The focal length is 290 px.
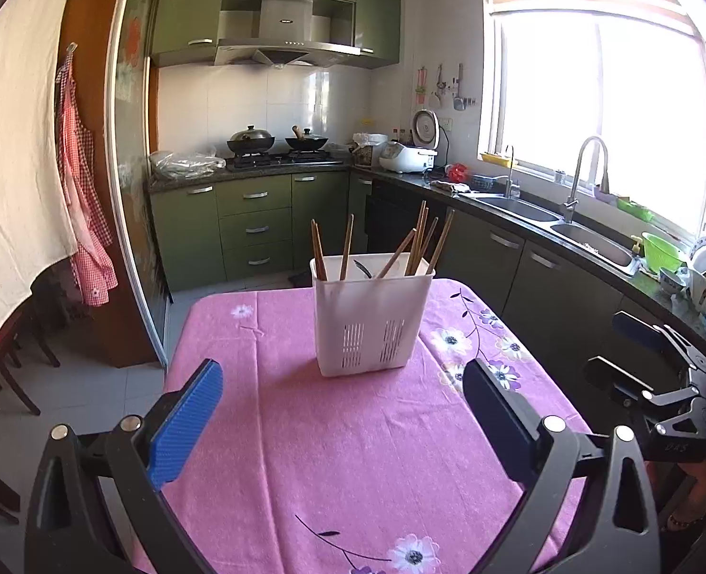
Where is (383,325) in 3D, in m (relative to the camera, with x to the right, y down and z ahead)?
(0.038, 0.048, 0.364)

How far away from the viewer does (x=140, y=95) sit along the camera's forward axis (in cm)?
104.9

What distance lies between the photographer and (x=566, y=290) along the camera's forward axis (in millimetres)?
759

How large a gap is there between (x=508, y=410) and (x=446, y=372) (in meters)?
0.360

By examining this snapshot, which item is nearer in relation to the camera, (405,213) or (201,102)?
(405,213)

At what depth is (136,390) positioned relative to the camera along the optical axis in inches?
41.89

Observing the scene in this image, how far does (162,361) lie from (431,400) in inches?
53.64

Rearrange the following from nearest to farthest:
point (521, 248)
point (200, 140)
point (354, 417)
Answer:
point (354, 417) → point (521, 248) → point (200, 140)

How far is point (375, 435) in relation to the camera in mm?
320

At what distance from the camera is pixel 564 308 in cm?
77.5

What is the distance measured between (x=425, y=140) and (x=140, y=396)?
212.8 cm

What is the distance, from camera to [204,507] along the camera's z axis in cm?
21.0

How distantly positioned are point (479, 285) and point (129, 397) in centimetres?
166.3

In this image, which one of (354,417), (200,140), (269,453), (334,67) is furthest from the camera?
(334,67)

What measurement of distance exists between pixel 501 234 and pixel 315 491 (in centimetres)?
100.4

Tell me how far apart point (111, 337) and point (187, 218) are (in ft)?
2.679

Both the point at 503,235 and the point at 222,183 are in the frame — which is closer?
the point at 503,235

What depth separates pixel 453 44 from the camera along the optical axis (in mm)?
1350

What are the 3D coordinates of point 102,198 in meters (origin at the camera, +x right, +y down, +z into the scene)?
(-0.959, -0.335, 0.775)

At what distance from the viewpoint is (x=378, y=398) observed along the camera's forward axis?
371mm

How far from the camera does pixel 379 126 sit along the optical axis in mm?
2144

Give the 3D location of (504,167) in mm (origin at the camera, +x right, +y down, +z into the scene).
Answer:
(873, -677, 1414)

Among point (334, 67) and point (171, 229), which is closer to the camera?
point (171, 229)
